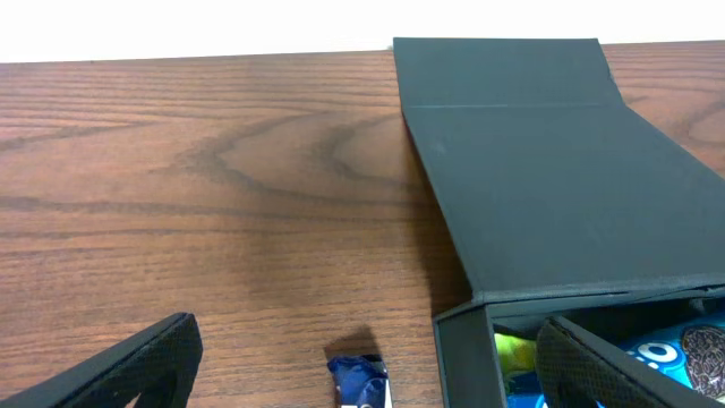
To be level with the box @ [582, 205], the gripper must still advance 129 mm.
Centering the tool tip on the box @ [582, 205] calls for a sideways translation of 133 mm to the right.
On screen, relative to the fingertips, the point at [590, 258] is higher.
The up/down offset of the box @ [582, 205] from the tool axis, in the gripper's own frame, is 26 mm down.
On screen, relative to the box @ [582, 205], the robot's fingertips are lower.
